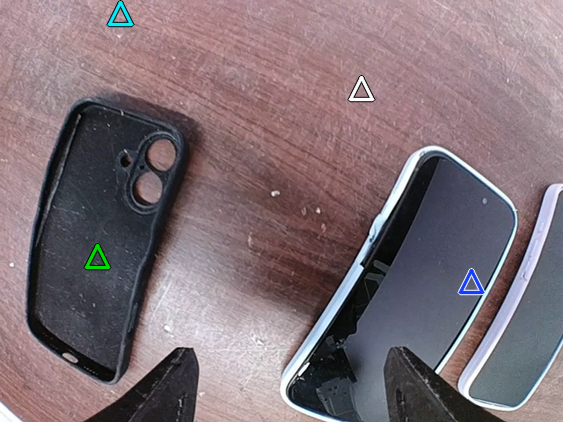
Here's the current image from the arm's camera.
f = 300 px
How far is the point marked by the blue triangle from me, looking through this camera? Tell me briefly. Estimated at 12.9 cm.
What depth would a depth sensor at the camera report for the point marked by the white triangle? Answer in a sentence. I'd estimate 13.8 cm.
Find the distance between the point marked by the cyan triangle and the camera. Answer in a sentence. That's 13.4 cm.
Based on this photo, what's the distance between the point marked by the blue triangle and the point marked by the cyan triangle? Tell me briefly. Straight line: 24.8 cm.
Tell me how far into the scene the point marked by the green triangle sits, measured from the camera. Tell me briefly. Approximately 13.5 cm.
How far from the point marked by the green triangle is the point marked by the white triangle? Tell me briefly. approx 16.2 cm
